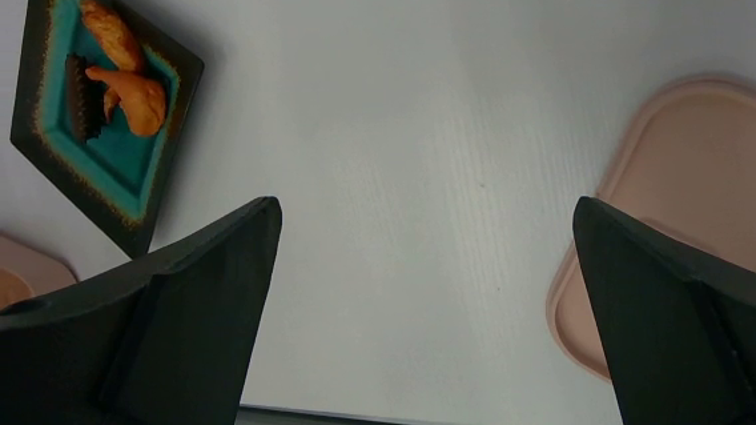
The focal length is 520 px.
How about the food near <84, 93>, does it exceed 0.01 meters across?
Yes.

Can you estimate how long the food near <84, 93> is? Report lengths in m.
0.070 meters.

